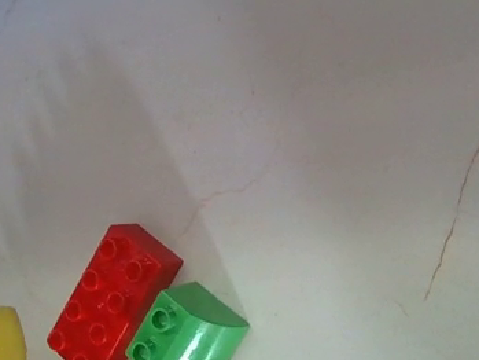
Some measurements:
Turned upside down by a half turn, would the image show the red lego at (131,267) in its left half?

no

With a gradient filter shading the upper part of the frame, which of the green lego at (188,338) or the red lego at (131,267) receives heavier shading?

the red lego

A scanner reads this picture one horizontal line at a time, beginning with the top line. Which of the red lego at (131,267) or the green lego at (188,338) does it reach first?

the red lego

